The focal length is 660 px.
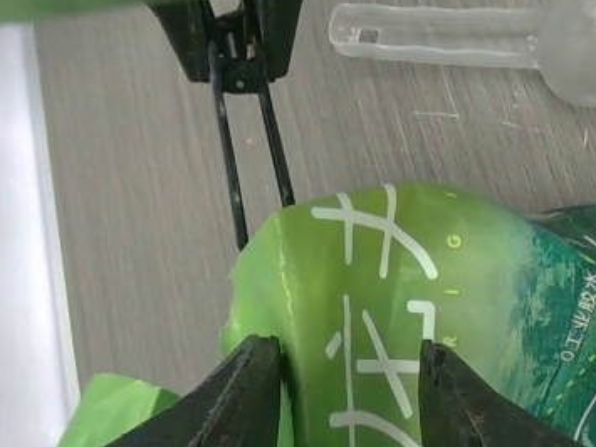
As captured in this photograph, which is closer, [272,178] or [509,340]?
[509,340]

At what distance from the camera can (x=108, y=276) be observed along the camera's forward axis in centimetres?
48.9

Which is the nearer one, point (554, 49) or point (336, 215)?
point (336, 215)

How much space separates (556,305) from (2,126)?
20.34 inches

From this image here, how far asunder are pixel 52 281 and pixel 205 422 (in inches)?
18.73

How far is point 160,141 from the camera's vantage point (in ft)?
1.568

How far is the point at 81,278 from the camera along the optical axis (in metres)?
0.506

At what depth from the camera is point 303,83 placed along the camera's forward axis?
41.2 centimetres

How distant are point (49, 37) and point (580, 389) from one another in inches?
20.64

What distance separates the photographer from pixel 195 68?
179 mm

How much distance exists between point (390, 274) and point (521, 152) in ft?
0.613

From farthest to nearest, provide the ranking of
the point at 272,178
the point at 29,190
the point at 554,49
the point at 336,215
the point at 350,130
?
the point at 29,190, the point at 272,178, the point at 350,130, the point at 554,49, the point at 336,215

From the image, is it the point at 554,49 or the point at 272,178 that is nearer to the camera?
the point at 554,49

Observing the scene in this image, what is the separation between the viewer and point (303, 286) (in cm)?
14.8

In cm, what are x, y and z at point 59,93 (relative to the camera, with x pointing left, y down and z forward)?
(18.9, -10.2, 55.5)

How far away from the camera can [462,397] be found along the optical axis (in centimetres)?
10.0

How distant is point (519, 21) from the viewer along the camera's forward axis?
32.8 cm

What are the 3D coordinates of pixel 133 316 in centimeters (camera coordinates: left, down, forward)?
(11.3, 6.6, 46.8)

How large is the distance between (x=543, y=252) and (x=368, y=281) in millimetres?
53

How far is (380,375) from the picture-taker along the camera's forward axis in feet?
0.529

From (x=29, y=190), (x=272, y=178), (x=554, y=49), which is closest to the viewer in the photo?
(x=554, y=49)

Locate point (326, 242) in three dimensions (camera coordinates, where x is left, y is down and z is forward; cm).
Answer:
(-0.7, 0.5, 15.5)

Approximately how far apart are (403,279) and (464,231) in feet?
0.073
